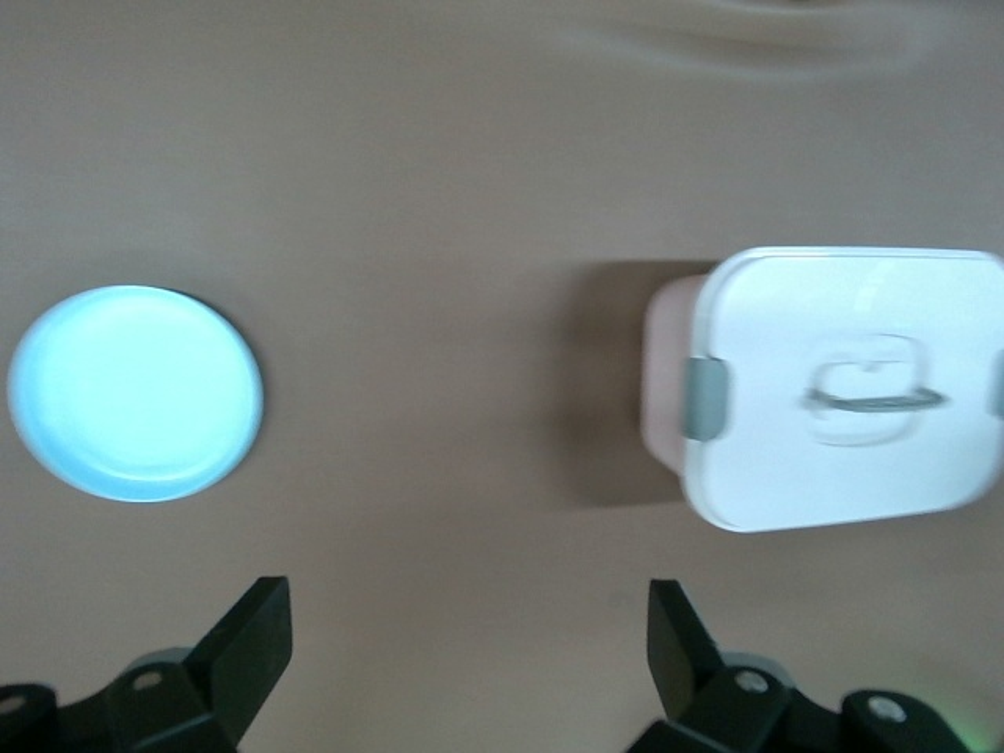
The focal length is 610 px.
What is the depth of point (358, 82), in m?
0.524
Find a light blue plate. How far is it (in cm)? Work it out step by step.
Position in the image: (134, 385)
Endpoints: (135, 286), (135, 501)
Size in pixels = 501 - 286 = 215 px
Physical size ≈ 18.5 cm
Depth = focal length * physical size / size in pixels = 610 * 18.5 / 215 = 52.5 cm
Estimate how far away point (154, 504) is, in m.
0.543
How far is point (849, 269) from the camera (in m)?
0.491
